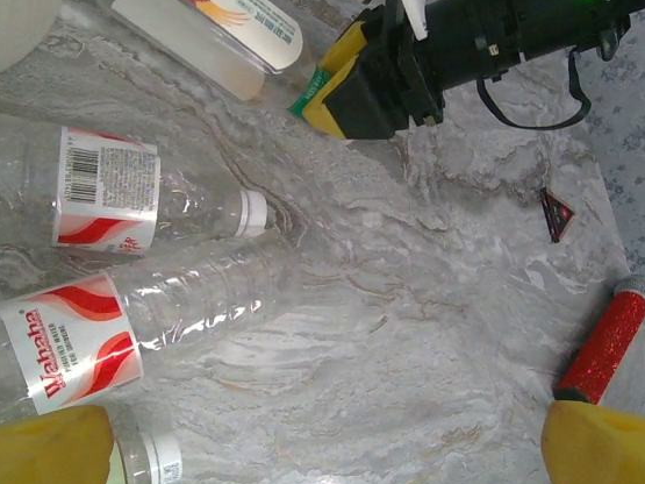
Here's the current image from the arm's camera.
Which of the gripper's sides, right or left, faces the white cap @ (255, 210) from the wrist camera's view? left
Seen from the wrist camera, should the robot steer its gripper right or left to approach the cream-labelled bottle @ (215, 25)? left
